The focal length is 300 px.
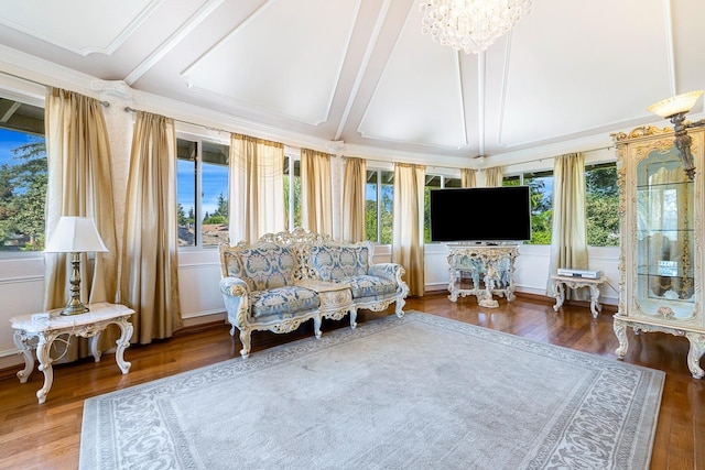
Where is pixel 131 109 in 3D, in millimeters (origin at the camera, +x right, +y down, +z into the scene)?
(-2285, -1299, 3127)

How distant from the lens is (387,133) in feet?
16.1

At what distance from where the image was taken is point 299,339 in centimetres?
329

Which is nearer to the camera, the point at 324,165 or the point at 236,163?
the point at 236,163

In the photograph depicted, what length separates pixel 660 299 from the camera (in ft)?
9.04

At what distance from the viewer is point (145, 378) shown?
7.98 ft

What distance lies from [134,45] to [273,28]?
4.08 feet

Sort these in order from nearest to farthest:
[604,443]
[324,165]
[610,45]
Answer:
[604,443], [610,45], [324,165]

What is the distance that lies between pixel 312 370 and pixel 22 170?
10.3 feet

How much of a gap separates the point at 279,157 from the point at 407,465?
376 centimetres

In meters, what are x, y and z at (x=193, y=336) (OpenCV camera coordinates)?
(-1.82, 1.16, 3.46)

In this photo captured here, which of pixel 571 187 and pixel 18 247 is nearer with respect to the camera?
pixel 18 247

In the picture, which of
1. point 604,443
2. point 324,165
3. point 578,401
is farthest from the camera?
point 324,165

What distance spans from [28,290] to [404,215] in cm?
477

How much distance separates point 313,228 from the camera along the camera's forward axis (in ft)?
14.9

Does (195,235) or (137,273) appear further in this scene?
(195,235)

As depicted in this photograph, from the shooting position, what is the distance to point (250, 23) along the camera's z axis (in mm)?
2891

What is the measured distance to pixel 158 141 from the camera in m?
3.26

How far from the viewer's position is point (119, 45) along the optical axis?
2602 mm

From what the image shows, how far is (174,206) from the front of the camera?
3.44 m

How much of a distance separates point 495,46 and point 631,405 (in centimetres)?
364

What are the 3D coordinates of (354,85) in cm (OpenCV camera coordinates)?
(2, -196, 396)

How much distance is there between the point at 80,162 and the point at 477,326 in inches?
177
